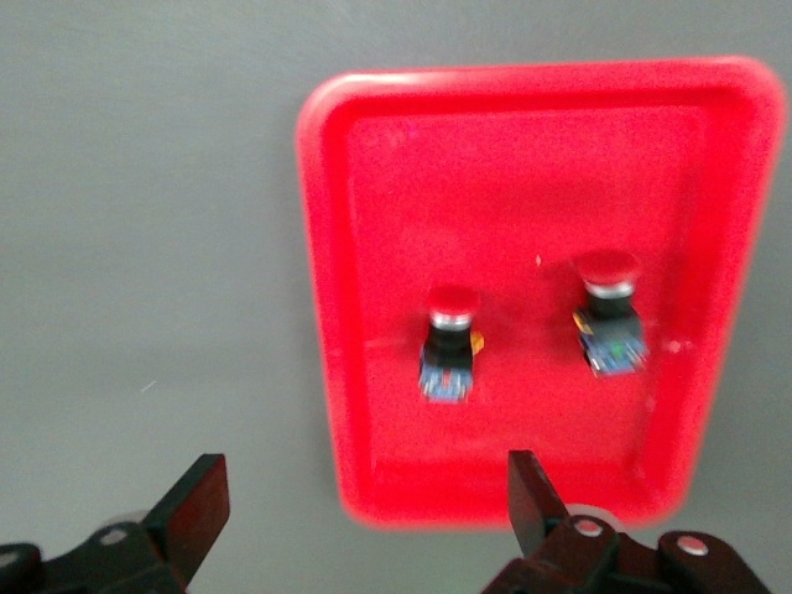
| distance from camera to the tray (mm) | 322 |
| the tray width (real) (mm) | 269 |
